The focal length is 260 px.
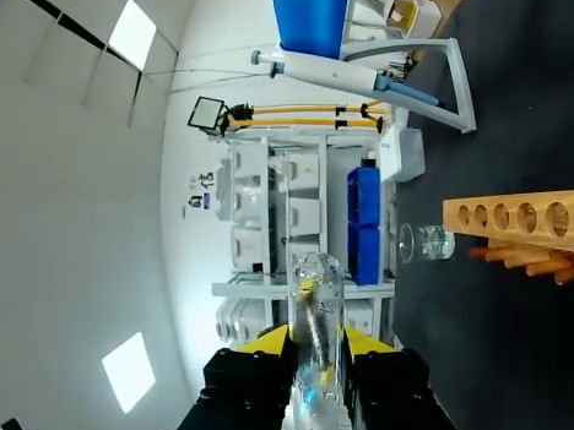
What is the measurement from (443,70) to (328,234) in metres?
2.071

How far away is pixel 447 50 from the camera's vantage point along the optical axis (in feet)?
0.950

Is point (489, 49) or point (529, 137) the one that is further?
point (489, 49)

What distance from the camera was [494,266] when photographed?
0.244 m

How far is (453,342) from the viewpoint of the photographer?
326 mm

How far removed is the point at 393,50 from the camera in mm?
304

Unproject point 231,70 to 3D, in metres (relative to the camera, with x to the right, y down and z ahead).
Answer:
(-0.644, -1.574, 2.464)

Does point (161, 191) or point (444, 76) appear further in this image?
point (161, 191)

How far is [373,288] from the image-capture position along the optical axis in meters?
1.795

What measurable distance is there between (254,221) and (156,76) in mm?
1964

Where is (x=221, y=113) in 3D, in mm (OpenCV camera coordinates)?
(-485, -734, 1729)

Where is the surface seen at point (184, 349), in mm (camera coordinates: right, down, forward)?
(-1255, 1541, 2581)

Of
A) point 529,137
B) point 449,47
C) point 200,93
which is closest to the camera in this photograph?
point 529,137

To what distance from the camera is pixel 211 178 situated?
8.149ft

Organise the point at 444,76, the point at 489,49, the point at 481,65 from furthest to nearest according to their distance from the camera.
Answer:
the point at 444,76, the point at 481,65, the point at 489,49

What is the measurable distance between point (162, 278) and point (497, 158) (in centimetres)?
293.0

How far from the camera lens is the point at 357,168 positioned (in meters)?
1.873

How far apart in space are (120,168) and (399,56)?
2947mm

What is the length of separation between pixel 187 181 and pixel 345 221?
1.630m

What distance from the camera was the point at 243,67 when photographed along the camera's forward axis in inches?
96.30

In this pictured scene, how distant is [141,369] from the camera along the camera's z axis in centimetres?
184.0

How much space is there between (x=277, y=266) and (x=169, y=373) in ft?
6.089
